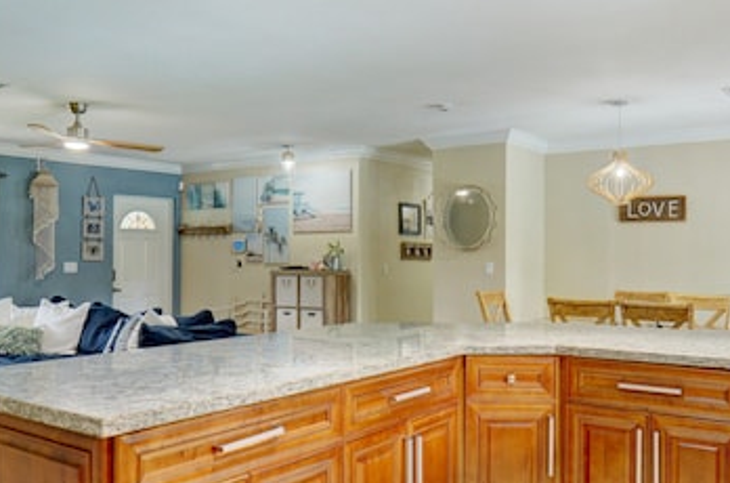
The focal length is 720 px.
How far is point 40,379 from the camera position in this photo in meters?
2.27

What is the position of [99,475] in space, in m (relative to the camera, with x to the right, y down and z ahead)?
(-0.65, 0.57, 1.78)

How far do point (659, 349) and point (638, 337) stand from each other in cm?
43

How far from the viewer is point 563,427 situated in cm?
304

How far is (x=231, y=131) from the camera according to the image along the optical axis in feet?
22.4

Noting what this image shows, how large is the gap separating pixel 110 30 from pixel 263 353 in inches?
78.4

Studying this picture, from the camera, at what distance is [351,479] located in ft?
8.22

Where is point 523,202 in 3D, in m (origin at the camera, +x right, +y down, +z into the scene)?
(1.55, -0.38, 6.99)

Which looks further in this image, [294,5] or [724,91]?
[724,91]

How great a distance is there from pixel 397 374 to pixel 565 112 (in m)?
3.75

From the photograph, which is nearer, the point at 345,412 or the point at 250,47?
the point at 345,412

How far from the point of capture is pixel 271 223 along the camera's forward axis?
345 inches

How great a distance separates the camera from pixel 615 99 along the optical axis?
5.27m

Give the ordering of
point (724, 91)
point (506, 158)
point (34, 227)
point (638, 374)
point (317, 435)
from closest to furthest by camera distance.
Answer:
point (317, 435) < point (638, 374) < point (724, 91) < point (506, 158) < point (34, 227)

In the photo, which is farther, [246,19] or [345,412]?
[246,19]

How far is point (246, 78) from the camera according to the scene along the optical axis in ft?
15.5

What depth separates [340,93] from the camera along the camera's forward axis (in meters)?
5.17

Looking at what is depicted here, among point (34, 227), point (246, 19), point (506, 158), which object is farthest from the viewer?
point (34, 227)

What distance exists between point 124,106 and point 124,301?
12.8 feet

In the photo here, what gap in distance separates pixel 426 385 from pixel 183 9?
2.05m

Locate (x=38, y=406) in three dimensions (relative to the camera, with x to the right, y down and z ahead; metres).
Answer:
(-0.84, 0.43, 1.88)

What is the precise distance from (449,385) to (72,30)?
259 cm

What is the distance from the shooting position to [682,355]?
278cm
